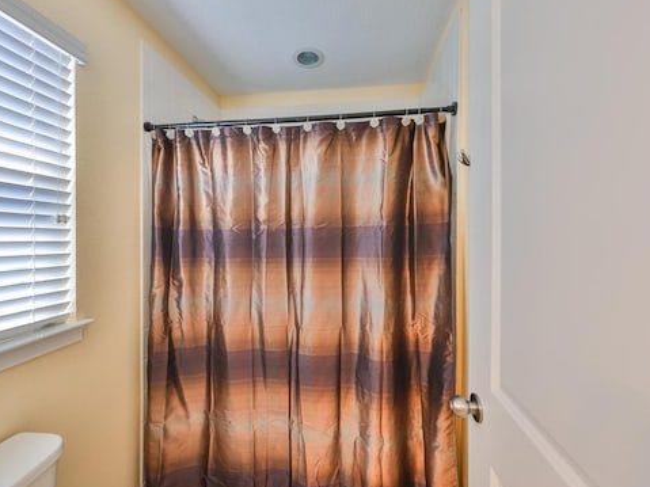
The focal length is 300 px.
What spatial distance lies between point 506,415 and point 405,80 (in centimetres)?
193

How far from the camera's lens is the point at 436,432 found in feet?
4.06

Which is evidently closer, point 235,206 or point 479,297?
point 479,297

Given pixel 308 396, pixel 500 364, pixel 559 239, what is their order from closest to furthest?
pixel 559 239
pixel 500 364
pixel 308 396

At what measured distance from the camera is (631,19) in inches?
12.8

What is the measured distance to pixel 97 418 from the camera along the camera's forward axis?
124 cm

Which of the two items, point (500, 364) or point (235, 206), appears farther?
point (235, 206)

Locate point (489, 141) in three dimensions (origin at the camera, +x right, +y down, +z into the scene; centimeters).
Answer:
(38, -23, 66)

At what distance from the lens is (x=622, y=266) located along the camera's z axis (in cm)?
35

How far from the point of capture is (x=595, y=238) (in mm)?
388

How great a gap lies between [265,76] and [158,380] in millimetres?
1764

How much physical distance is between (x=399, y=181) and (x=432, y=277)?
426 millimetres

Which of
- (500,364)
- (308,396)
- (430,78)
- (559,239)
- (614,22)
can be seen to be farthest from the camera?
(430,78)

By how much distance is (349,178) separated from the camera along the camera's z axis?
4.28 feet

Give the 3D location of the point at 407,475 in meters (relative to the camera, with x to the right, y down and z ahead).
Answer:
(0.36, 0.99, 1.31)

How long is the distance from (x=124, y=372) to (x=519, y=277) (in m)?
1.55

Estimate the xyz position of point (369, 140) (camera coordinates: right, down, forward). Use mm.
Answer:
(197, -445, 1267)

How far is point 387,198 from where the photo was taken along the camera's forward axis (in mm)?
1261

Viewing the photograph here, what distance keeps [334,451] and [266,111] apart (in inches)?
79.8

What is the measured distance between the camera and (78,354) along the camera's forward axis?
1.16m

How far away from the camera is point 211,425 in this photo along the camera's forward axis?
145 cm

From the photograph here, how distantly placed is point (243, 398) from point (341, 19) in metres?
1.80
